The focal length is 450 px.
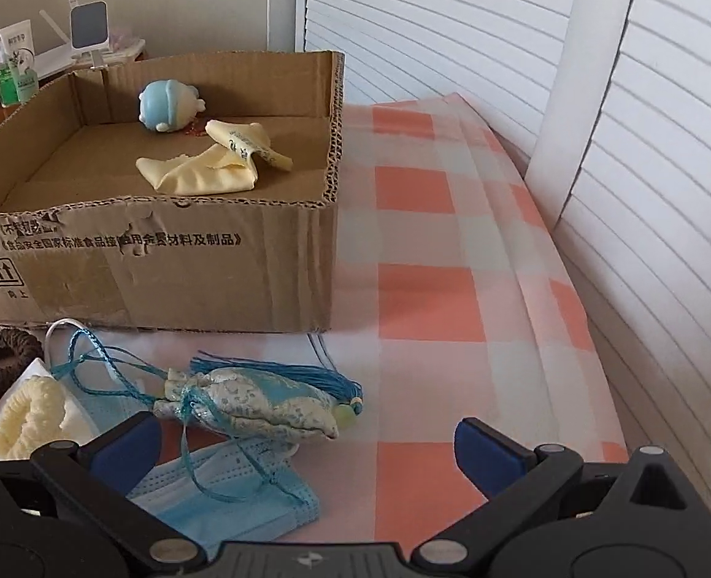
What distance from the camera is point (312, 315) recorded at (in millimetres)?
207

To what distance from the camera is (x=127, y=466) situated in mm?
100

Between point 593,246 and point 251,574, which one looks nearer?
point 251,574

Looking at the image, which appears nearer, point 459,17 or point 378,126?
point 378,126

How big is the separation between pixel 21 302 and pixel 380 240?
21.0cm

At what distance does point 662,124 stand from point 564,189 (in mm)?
111

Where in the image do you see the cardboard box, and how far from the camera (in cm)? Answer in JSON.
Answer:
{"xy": [129, 261], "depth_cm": 17.8}

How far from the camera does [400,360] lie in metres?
0.22

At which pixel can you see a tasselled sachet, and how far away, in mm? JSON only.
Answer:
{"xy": [257, 408], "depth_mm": 154}

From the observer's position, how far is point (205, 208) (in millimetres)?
162

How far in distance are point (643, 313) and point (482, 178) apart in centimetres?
16.4

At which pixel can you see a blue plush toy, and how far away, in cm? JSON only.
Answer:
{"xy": [165, 104], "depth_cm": 32.1}

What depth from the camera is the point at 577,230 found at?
340 mm

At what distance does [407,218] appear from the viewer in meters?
0.30

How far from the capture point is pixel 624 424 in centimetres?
32.0

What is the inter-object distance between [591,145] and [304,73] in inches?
9.37

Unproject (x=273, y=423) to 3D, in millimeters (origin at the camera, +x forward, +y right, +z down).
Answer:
(155, -29, 47)

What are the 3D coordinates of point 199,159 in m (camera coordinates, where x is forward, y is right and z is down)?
(0.286, -0.103, -0.088)

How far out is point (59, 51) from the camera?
0.66 metres

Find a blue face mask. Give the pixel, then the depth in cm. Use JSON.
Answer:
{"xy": [233, 494], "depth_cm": 14.6}

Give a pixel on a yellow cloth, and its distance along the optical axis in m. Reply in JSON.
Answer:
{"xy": [208, 169], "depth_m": 0.279}

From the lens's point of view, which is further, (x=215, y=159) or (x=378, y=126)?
(x=378, y=126)
